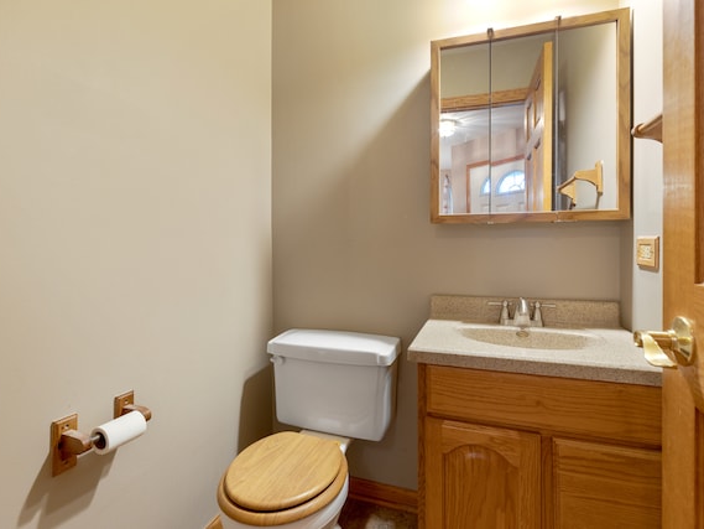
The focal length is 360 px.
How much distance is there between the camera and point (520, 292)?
143 centimetres

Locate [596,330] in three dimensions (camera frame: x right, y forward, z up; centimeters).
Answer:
(89, 127, -24)

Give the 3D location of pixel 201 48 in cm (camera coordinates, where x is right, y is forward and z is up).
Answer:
(-55, 131, 79)

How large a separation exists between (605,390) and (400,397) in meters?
0.83

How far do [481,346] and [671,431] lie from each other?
1.62 ft

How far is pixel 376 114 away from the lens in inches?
62.5

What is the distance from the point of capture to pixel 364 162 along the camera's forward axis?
1614 millimetres

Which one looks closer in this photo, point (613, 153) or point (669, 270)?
point (669, 270)

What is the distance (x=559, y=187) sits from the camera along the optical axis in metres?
1.34

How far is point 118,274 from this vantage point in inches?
40.3

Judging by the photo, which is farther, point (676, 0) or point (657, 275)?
point (657, 275)

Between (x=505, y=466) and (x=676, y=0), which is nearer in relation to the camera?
(x=676, y=0)

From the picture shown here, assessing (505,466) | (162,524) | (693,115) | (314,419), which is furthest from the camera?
(314,419)

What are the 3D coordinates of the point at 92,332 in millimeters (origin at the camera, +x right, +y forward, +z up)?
(-695, 962, -182)

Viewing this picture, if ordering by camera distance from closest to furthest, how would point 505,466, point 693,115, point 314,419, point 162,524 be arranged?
point 693,115
point 505,466
point 162,524
point 314,419

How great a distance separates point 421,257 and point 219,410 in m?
1.04

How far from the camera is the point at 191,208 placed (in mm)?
1273

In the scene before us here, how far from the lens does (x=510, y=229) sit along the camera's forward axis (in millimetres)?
1429

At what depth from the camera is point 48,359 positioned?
2.86ft

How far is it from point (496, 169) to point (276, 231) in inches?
40.7

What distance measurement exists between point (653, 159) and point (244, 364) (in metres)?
1.66

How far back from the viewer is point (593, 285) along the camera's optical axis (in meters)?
1.34

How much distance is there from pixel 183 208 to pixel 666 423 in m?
1.39
